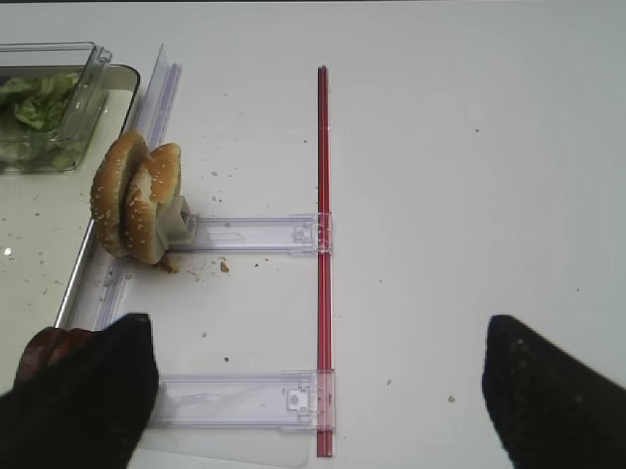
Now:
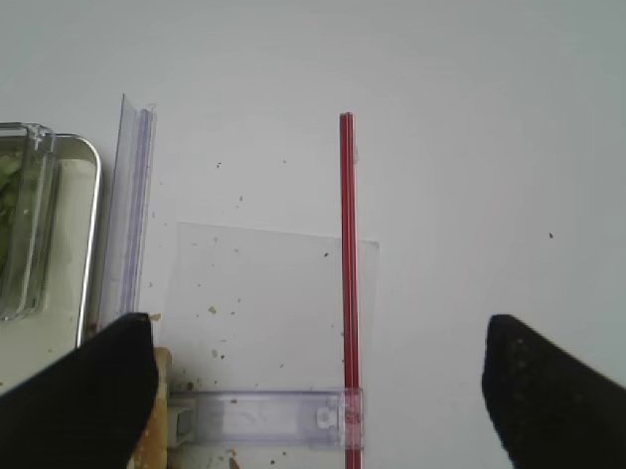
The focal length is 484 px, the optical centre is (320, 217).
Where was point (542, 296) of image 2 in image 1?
[472, 164]
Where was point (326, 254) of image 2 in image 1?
[305, 141]
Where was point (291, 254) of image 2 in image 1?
[278, 142]
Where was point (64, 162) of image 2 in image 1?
[110, 91]
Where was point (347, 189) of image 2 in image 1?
[322, 106]
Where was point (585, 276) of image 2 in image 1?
[505, 153]
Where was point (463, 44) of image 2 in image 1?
[405, 35]
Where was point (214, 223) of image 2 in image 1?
[219, 124]
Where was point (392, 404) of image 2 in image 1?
[357, 229]
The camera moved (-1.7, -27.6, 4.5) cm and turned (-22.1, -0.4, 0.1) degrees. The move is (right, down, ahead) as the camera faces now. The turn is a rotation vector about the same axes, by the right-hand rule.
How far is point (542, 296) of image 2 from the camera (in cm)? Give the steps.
Match in image 1: (472, 164)
Lens distortion: small
Corrected for the turn = (472, 164) rotated by (22.1, 0.4, -0.1) degrees = (495, -45)
Parallax in y = -45 − 296 = -341 px
Pixels from centre = -45 − 217 = -262 px
Depth = (focal length × move down − pixels from centre × move ahead) ÷ parallax = (484 × (-27.6) − (-262) × 4.5) ÷ (-341) = (-13358.4 − (-1179)) ÷ (-341) = -12179.4 ÷ (-341) = 35.7 cm
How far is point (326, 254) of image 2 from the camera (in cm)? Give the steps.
Match in image 1: (305, 141)
Lens distortion: small
Corrected for the turn = (305, 141) rotated by (22.1, 0.4, -0.1) degrees = (306, -74)
Parallax in y = -74 − 254 = -328 px
Pixels from centre = -74 − 217 = -291 px
Depth = (focal length × move down − pixels from centre × move ahead) ÷ parallax = (484 × (-27.6) − (-291) × 4.5) ÷ (-328) = (-13358.4 − (-1309.5)) ÷ (-328) = -12048.9 ÷ (-328) = 36.7 cm
